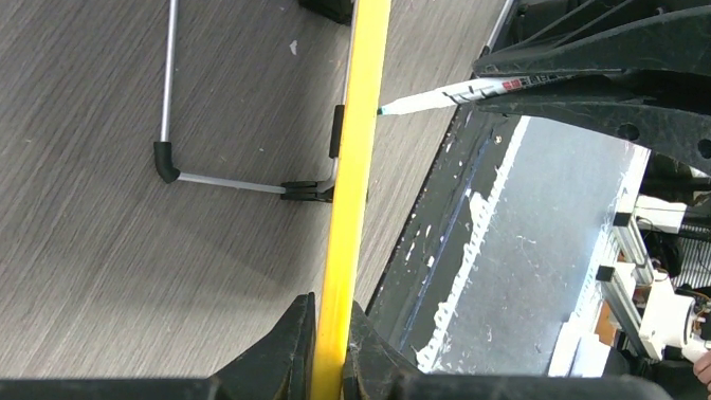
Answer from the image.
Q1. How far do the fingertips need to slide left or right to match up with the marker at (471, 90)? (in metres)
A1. From here, 0.075 m right.

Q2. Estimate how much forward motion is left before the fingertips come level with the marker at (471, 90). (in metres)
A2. Still 0.132 m.

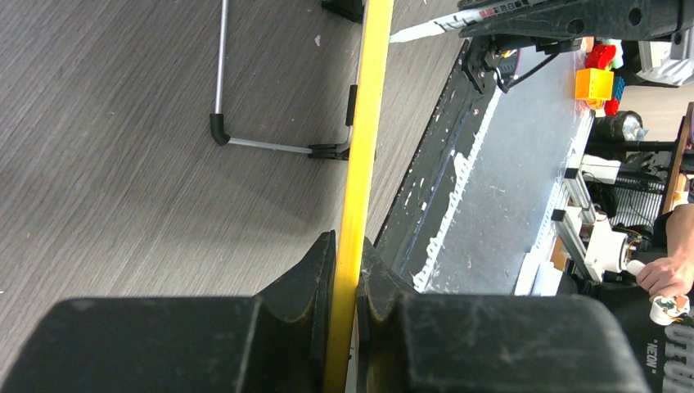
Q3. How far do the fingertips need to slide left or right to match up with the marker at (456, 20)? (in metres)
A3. From here, 0.077 m right.

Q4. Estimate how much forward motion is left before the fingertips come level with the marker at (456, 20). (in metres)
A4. Still 0.163 m.

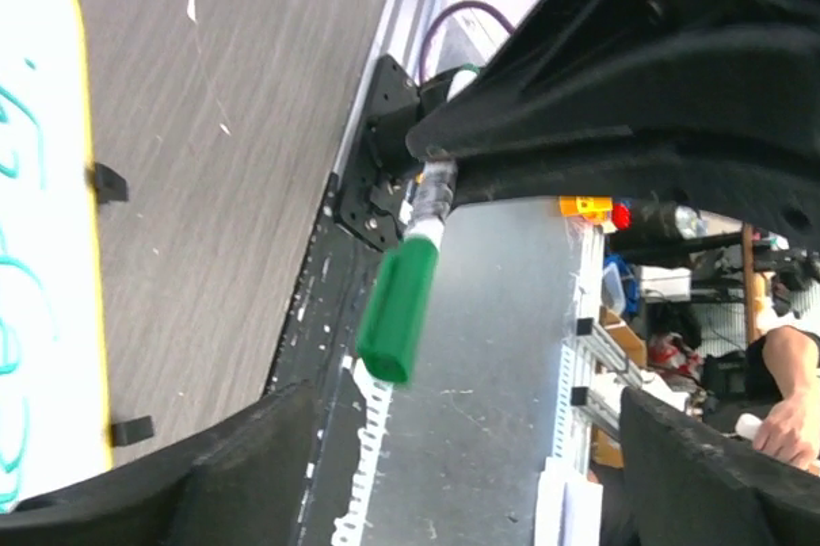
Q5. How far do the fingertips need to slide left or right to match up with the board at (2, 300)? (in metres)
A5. From here, 0.171 m left.

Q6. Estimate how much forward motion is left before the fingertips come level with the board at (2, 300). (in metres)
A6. Still 0.061 m.

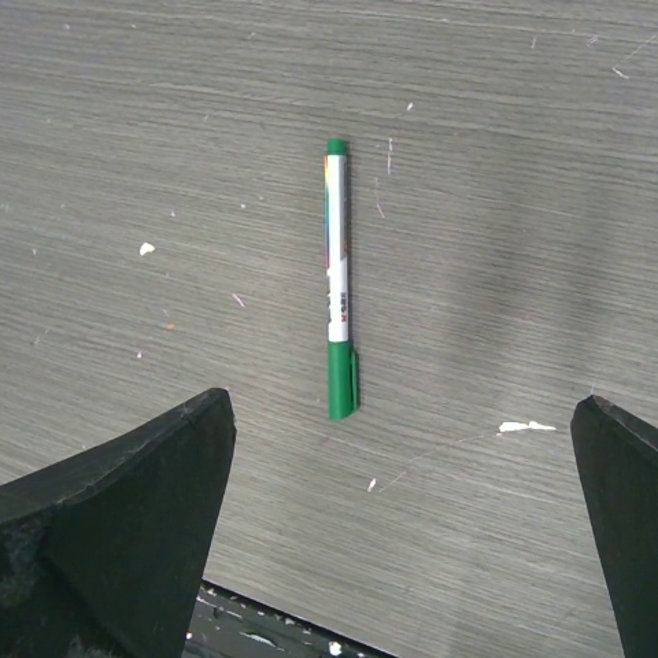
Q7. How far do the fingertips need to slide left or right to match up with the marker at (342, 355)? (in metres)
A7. From here, 0.033 m left.

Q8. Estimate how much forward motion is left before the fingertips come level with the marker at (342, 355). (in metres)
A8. Still 0.106 m.

